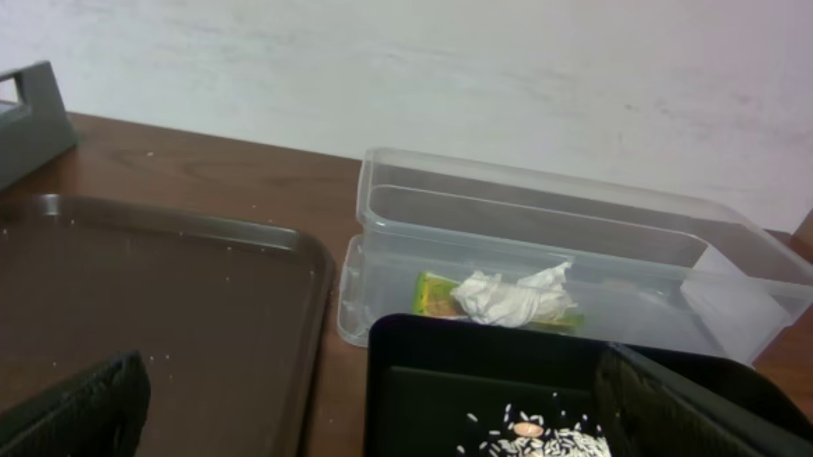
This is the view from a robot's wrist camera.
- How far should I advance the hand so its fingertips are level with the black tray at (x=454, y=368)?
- 175 mm
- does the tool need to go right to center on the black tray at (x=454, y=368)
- yes
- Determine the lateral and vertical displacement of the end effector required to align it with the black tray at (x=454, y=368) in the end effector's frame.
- 64 mm to the right, then 156 mm down
